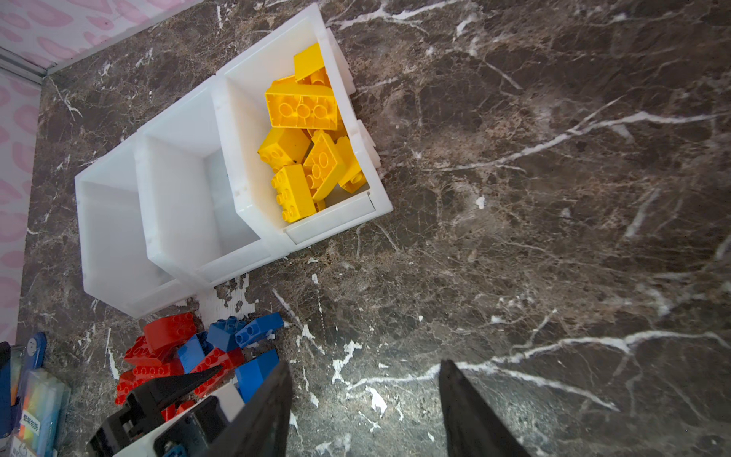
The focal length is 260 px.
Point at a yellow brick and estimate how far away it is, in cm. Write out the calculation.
Location: (290, 183)
Endpoints: (284, 167), (300, 218)
Span in pixels = √((300 - 284)² + (218 - 167)²) = 53 px
Real span ≈ 4.8 cm
Depth = focal length · real span / span in pixels = 260 · 4.8 / 53 = 23.5 cm
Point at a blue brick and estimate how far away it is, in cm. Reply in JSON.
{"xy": [222, 332], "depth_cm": 28.8}
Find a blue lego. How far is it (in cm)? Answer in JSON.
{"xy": [265, 324], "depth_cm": 27.6}
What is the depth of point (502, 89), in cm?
24.8
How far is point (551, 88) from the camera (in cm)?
23.5
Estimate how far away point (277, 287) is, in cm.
30.7
